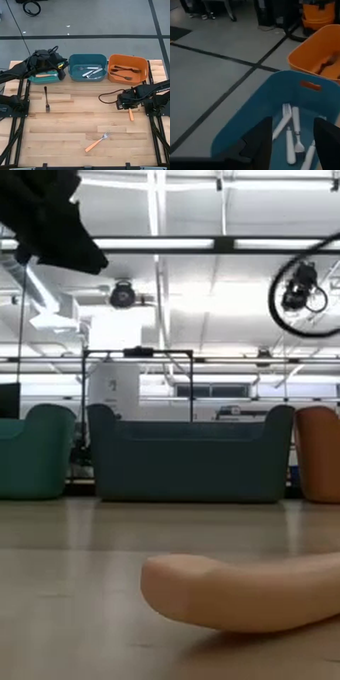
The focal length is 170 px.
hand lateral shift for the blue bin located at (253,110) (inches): 2.9 left
